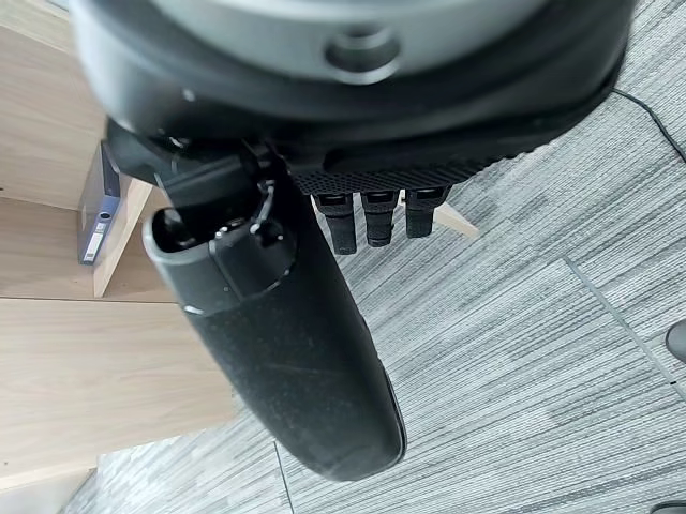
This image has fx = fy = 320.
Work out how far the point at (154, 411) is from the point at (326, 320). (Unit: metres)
1.118 m
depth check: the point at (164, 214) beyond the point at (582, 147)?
No
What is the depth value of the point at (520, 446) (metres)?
0.580 m
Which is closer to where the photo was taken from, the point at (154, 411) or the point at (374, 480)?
The point at (374, 480)
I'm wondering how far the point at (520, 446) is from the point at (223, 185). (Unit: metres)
0.703 m
